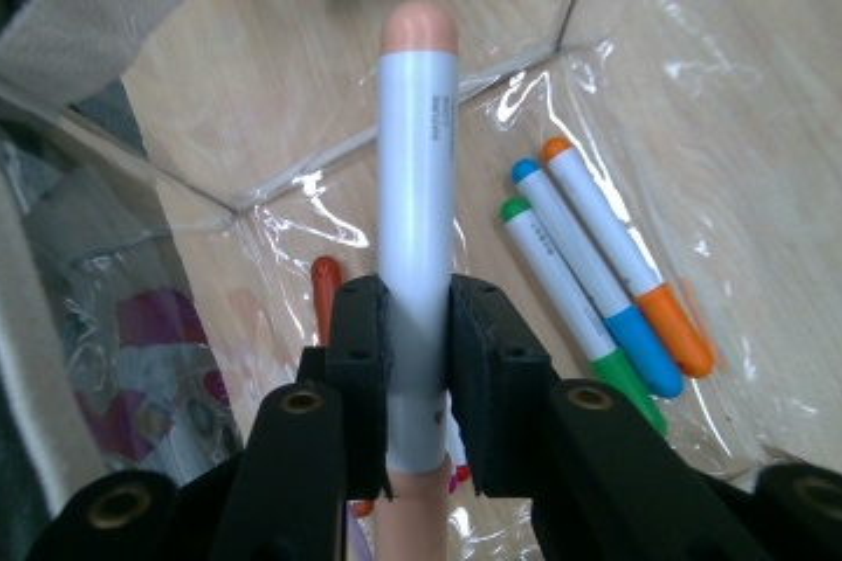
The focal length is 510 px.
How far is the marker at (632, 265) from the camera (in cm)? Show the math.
Actual size ≈ 13.3 cm
Edge pixels: (550, 142), (706, 375)
Apparent size = sqrt((706 - 550)^2 + (375 - 142)^2) = 280 px
Distance = focal length * actual size / apparent size = 510 * 13.3 / 280 = 24.2 cm
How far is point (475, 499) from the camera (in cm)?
25.9
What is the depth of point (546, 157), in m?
0.26
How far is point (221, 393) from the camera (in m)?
0.29
